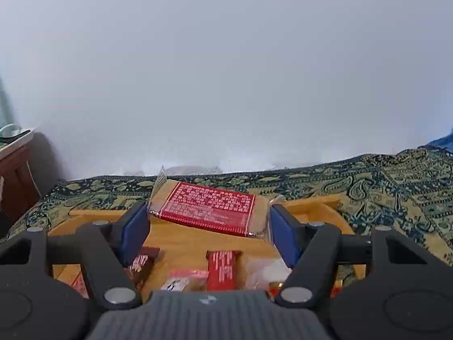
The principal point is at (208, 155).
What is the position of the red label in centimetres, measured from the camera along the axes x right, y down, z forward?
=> (0.0, 3.6, 14.6)
